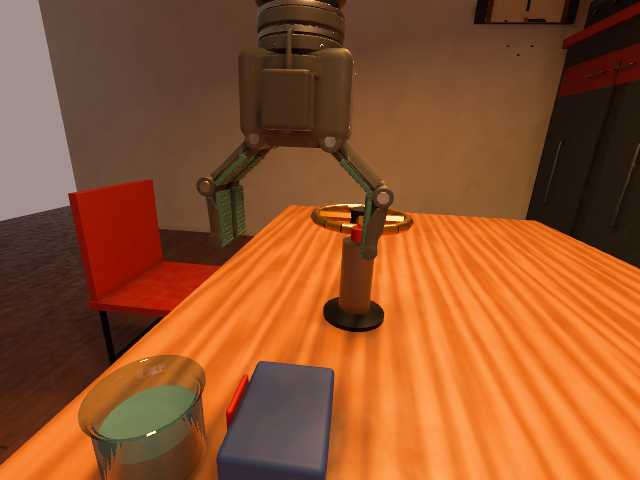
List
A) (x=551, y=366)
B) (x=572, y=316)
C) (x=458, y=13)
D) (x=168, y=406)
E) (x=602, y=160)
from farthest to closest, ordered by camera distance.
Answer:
1. (x=458, y=13)
2. (x=602, y=160)
3. (x=572, y=316)
4. (x=551, y=366)
5. (x=168, y=406)

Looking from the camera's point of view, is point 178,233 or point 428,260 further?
point 178,233

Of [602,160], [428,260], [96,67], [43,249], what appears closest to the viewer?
[428,260]

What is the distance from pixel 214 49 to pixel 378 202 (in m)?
3.718

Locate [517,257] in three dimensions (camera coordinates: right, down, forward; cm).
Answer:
(56.2, 5.0, 88.8)

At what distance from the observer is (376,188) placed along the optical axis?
9.24 inches

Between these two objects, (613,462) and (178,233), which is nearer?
(613,462)

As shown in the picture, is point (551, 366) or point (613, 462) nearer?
point (613, 462)

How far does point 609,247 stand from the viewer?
6.610 ft

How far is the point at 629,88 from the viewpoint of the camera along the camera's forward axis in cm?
195.4

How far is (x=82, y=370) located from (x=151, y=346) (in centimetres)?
153.6

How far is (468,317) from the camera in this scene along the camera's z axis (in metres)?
0.570

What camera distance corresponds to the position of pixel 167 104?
3.433m

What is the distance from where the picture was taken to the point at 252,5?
3.043 meters

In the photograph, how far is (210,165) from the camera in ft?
11.743

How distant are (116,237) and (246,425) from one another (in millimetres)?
1350

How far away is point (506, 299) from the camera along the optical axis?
2.109 feet

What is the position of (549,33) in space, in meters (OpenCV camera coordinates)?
(2.067, -1.860, 2.814)

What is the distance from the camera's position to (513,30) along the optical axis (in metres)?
2.841

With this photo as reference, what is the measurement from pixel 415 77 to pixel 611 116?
1.591 metres

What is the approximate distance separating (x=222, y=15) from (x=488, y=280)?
11.774 ft

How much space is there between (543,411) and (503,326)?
18.9 centimetres

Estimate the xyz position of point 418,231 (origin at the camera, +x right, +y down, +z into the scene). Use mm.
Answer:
(349, -30, 1108)
